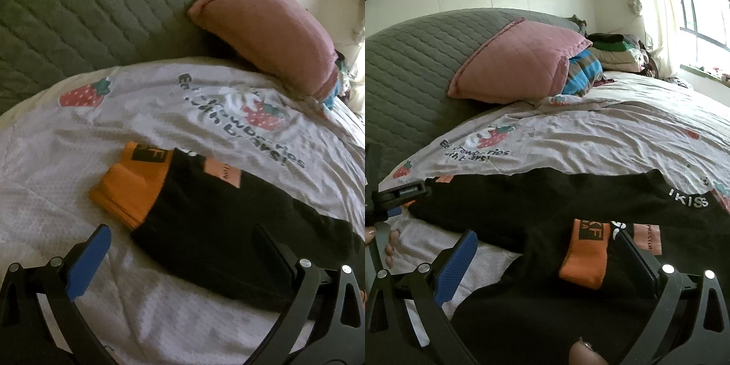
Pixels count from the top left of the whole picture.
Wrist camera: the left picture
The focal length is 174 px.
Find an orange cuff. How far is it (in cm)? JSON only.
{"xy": [132, 188], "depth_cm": 13.7}
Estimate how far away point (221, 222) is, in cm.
14.4
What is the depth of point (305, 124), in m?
0.303
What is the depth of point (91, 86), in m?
0.196
